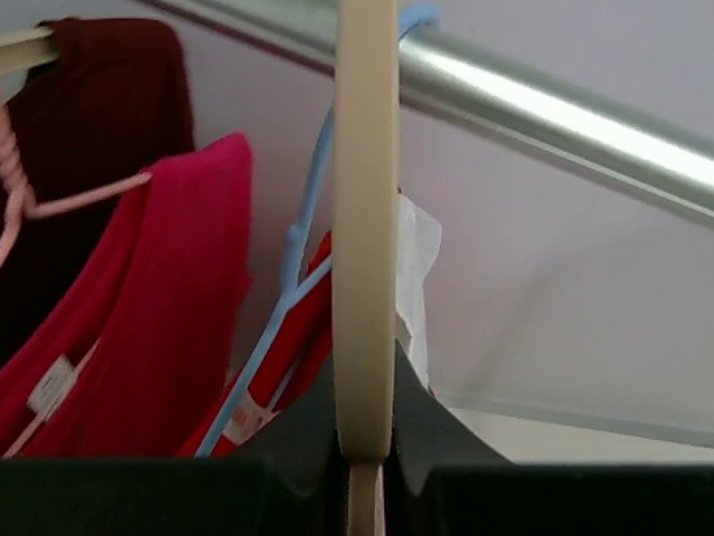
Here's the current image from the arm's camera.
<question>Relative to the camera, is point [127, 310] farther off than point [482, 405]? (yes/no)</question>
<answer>no</answer>
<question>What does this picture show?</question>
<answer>It shows clothes on hangers beneath a metal rail against a pale wall, with part of a gripper in front.</answer>
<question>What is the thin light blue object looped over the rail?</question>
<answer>It is a clothes hanger.</answer>
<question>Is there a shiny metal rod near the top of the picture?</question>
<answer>Yes, there is.</answer>
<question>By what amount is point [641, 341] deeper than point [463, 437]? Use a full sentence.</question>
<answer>Point [641, 341] is more remote from the camera than point [463, 437] by 565 millimetres.</answer>
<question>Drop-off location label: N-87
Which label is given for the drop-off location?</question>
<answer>The drop-off location label is N-87.</answer>
